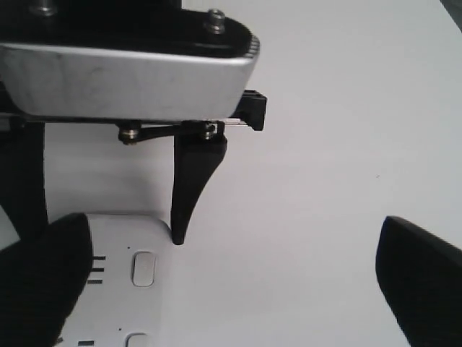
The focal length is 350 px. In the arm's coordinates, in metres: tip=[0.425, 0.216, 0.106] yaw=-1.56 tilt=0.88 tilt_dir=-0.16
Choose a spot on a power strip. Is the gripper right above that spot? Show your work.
Power strip: pixel (116, 314)
Spot straight below the gripper: (188, 305)
Gap right in the image ≈ -0.042 m
Gap up in the image ≈ -0.009 m
Image right, in the arm's axes = (cos(yaw), sin(yaw)) = (cos(-1.56), sin(-1.56)) = (0.011, -1.000)
Image up, in the arm's axes = (-sin(yaw), cos(yaw)) = (1.000, 0.011)
Move = gap right × image right + gap up × image up = -0.042 × (0.011, -1.000) + (-0.009) × (1.000, 0.011) = (-0.009, 0.042) m
Goal = tip + move = (0.425, 0.216) + (-0.009, 0.042) = (0.416, 0.258) m
Length of the move = √((-0.009)² + 0.042²) = 0.043 m
Lined up (within 0.02 m)? 0.043 ≥ 0.02, so no
